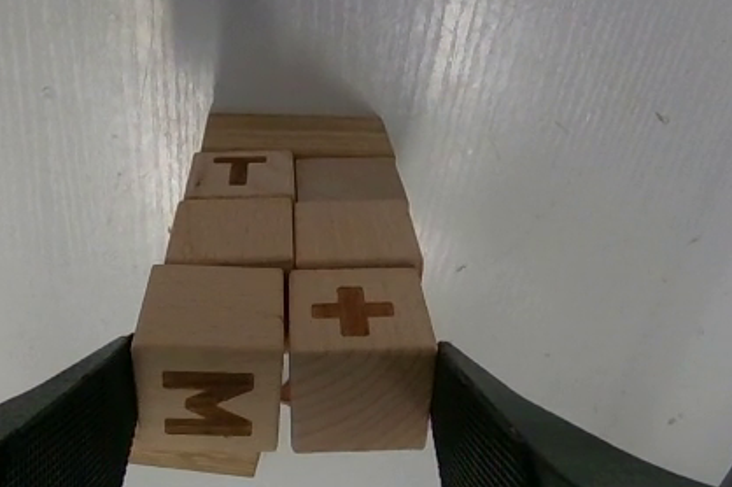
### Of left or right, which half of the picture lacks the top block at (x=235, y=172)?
Right

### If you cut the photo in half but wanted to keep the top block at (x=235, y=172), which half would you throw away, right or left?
Right

